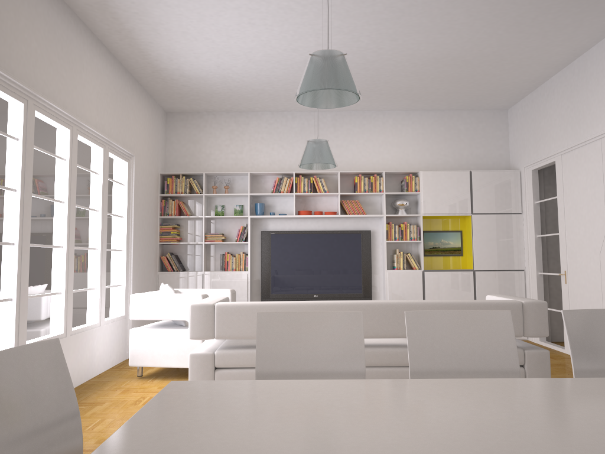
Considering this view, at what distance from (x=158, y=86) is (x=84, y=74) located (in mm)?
1912

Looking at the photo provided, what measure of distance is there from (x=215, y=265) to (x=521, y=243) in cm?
453

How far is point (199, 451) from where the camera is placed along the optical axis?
1191 mm

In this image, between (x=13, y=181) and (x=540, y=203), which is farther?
(x=540, y=203)

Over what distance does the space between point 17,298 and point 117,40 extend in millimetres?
2972

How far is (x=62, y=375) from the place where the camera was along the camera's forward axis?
1.54 m

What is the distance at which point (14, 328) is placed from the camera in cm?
388

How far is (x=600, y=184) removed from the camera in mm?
5686

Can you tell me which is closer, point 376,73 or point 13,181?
point 13,181

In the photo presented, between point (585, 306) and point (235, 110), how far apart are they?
216 inches

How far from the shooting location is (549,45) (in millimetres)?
5759

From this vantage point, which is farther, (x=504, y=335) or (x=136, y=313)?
(x=136, y=313)

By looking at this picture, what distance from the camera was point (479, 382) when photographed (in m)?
1.85

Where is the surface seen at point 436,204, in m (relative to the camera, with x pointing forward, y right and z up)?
(7.71, 1.97, 0.16)

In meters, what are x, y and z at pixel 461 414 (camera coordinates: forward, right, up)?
(1.46, 0.45, -0.55)

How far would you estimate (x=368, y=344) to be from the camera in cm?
395

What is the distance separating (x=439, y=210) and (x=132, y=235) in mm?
4311

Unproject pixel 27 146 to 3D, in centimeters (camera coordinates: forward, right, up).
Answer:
(406, -213, 54)

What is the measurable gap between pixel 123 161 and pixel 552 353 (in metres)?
5.77

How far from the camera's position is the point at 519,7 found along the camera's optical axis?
16.1 feet

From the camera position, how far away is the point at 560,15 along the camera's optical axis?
5.05 m

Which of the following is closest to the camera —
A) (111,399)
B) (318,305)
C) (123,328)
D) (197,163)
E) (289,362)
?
(289,362)

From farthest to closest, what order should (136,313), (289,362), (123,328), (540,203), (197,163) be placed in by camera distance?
1. (197,163)
2. (540,203)
3. (123,328)
4. (136,313)
5. (289,362)
